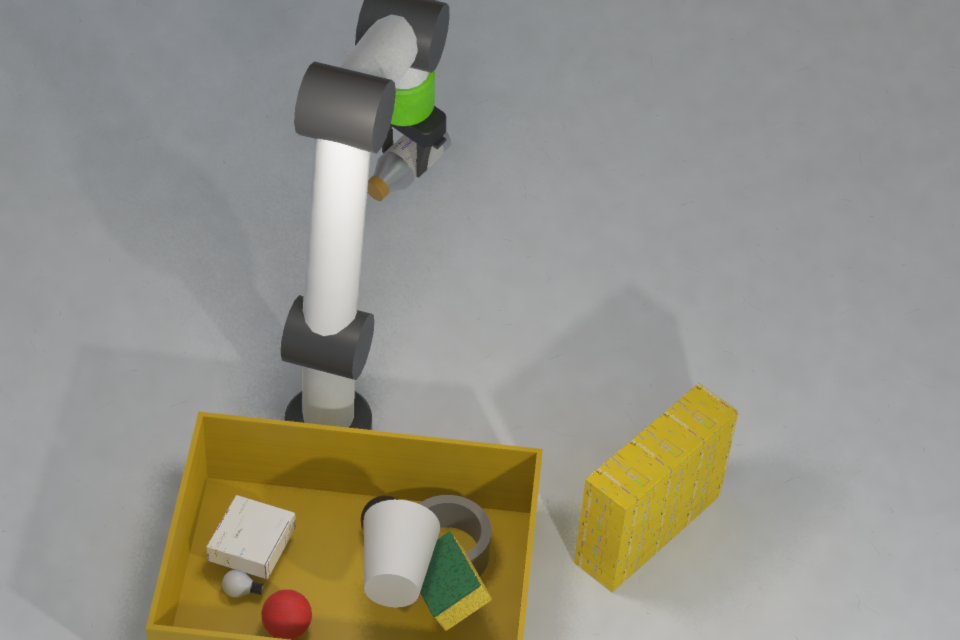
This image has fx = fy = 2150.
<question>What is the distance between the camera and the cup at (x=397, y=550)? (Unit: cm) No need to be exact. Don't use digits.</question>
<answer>Two hundred thirty-four centimetres</answer>
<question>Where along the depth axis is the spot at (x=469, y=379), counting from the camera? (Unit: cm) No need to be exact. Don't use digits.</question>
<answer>Two hundred sixty-nine centimetres</answer>
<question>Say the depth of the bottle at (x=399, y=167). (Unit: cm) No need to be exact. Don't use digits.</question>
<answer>Two hundred sixty-three centimetres</answer>
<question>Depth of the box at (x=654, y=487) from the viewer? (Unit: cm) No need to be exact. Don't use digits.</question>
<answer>Two hundred forty centimetres</answer>
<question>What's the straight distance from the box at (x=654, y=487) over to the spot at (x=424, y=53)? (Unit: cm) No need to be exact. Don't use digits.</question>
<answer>Fifty-five centimetres</answer>
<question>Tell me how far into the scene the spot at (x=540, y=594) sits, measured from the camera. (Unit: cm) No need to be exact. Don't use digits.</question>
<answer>Two hundred forty-eight centimetres</answer>
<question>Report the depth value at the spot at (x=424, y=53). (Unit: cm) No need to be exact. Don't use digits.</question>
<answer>Two hundred forty-one centimetres</answer>
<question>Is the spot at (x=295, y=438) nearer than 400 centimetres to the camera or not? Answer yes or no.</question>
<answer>Yes</answer>
